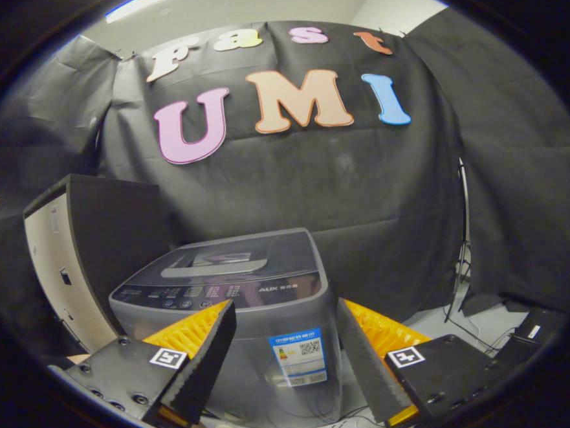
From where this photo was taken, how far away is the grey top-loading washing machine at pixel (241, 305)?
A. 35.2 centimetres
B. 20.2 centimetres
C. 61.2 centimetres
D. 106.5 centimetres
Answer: B. 20.2 centimetres
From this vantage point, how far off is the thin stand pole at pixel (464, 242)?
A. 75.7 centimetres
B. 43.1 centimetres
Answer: A. 75.7 centimetres
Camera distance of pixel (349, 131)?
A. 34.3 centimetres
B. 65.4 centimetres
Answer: B. 65.4 centimetres
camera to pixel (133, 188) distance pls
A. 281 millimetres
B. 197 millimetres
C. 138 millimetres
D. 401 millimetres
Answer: D. 401 millimetres
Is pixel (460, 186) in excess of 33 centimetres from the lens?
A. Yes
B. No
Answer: A. Yes
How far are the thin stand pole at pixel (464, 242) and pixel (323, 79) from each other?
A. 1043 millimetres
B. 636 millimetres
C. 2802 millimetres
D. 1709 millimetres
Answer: A. 1043 millimetres
